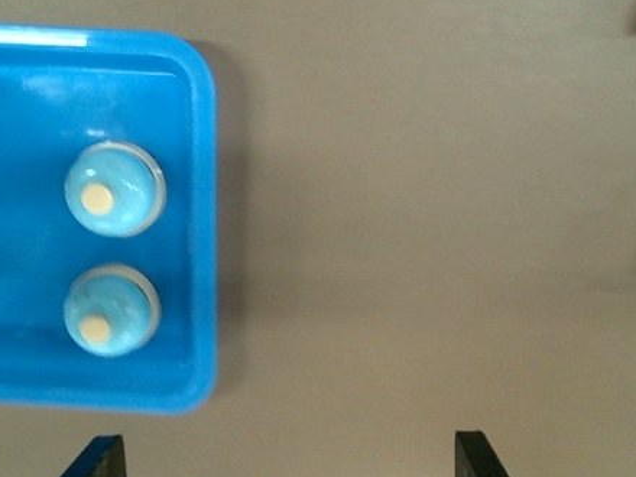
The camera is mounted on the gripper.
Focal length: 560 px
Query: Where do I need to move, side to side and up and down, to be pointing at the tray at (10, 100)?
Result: Left: 20.0 cm, then up: 12.8 cm.
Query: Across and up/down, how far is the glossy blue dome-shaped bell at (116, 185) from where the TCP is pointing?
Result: Left: 12.0 cm, then up: 7.1 cm.
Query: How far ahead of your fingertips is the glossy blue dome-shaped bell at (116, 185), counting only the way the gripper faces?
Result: 19.8 cm.
